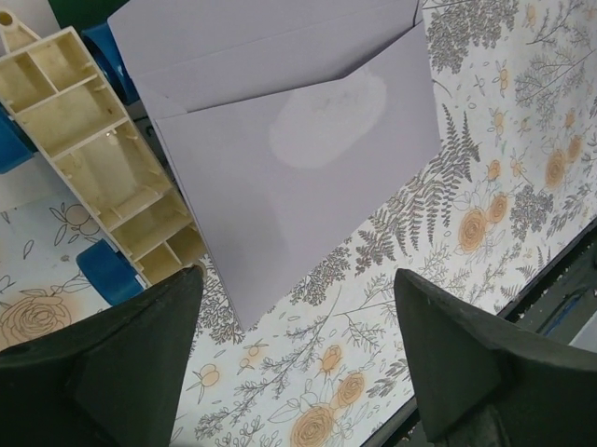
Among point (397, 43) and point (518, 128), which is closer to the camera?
point (397, 43)

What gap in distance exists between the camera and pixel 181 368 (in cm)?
12.5

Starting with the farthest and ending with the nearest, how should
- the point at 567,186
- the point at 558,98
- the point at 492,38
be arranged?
the point at 567,186 → the point at 558,98 → the point at 492,38

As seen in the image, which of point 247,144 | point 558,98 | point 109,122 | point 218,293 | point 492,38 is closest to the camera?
point 109,122

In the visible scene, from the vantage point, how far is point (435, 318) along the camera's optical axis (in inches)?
4.15

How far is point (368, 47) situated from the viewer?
0.759ft

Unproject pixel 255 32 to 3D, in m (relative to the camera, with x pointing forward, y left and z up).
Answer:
(0.167, 0.018, 0.080)

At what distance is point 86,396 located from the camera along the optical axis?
0.072 metres

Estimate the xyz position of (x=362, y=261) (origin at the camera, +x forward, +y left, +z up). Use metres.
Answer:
(0.287, -0.046, -0.027)

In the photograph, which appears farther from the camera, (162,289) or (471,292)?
(471,292)

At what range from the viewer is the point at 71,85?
0.134 m

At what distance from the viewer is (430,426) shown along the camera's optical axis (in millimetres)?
110

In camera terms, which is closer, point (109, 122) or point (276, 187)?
point (109, 122)

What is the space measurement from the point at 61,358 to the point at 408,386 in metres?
0.336

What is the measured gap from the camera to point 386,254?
0.300m

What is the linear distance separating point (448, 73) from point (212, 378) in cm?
26.9

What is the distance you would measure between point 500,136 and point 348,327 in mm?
217

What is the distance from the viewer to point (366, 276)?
29.3 cm

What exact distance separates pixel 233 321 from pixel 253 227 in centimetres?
9.0

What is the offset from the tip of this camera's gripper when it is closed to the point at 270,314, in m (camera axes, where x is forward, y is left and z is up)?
(0.103, 0.017, -0.037)

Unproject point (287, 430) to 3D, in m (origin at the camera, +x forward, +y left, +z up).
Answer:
(0.280, 0.008, -0.146)

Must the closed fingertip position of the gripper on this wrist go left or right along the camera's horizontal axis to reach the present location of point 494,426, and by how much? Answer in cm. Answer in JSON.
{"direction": "right", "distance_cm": 3.7}

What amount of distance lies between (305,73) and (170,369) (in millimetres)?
142

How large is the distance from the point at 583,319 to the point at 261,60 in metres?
0.583

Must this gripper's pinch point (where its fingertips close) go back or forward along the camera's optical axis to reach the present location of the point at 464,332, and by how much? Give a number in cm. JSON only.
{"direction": "back", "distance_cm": 6.3}

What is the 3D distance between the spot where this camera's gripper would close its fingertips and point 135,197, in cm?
7.0

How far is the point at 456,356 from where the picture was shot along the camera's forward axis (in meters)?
0.091
